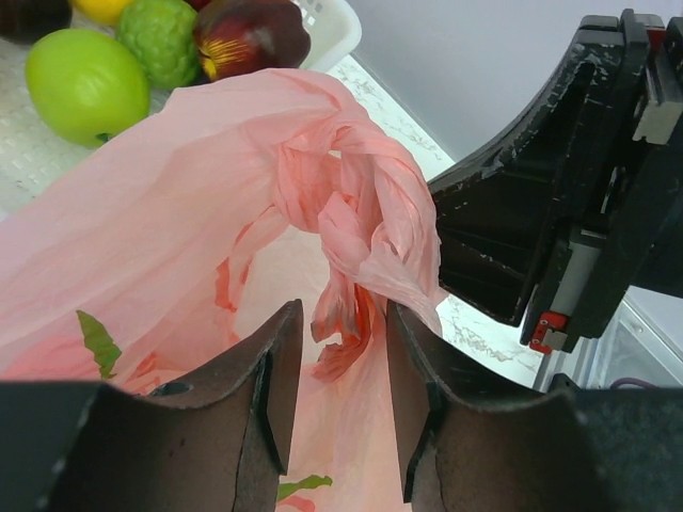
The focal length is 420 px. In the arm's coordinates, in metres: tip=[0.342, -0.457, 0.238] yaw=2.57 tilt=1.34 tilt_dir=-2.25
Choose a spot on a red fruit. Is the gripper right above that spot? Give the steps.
Red fruit: pixel (242, 36)
Spot straight below the gripper: (328, 319)
Error right in the image: about -0.041 m
Error up in the image: about 0.221 m
Image right, in the arm's axes = (cos(yaw), sin(yaw)) = (cos(2.57), sin(2.57)) = (-0.841, 0.541)
Image up, in the arm's axes = (-sin(yaw), cos(yaw)) = (-0.541, -0.841)
Move = error right * image right + error up * image up = -0.041 * (-0.841, 0.541) + 0.221 * (-0.541, -0.841) = (-0.085, -0.208) m
New position = tip + move = (0.342, -0.457) + (-0.085, -0.208) = (0.257, -0.665) m
Distance to move = sqrt((-0.085)^2 + (-0.208)^2) = 0.225 m
Lined up (within 0.02 m)? 0.225 >= 0.02, so no
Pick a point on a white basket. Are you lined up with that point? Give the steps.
White basket: pixel (36, 157)
Spot straight below the gripper: (328, 319)
Error right in the image: about -0.167 m
Error up in the image: about 0.162 m
Image right, in the arm's axes = (cos(yaw), sin(yaw)) = (cos(2.57), sin(2.57)) = (-0.841, 0.541)
Image up, in the arm's axes = (-sin(yaw), cos(yaw)) = (-0.541, -0.841)
Move = error right * image right + error up * image up = -0.167 * (-0.841, 0.541) + 0.162 * (-0.541, -0.841) = (0.053, -0.227) m
New position = tip + move = (0.342, -0.457) + (0.053, -0.227) = (0.395, -0.684) m
Distance to move = sqrt(0.053^2 + (-0.227)^2) = 0.233 m
Lined up (within 0.02 m)? 0.233 >= 0.02, so no
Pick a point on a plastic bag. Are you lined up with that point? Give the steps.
Plastic bag: pixel (219, 212)
Spot straight below the gripper: (328, 319)
Error right in the image: about -0.042 m
Error up in the image: about 0.058 m
Image right, in the arm's axes = (cos(yaw), sin(yaw)) = (cos(2.57), sin(2.57)) = (-0.841, 0.541)
Image up, in the arm's axes = (-sin(yaw), cos(yaw)) = (-0.541, -0.841)
Move = error right * image right + error up * image up = -0.042 * (-0.841, 0.541) + 0.058 * (-0.541, -0.841) = (0.004, -0.072) m
New position = tip + move = (0.342, -0.457) + (0.004, -0.072) = (0.346, -0.529) m
Distance to move = sqrt(0.004^2 + (-0.072)^2) = 0.072 m
Lined up (within 0.02 m)? 0.072 >= 0.02, so no
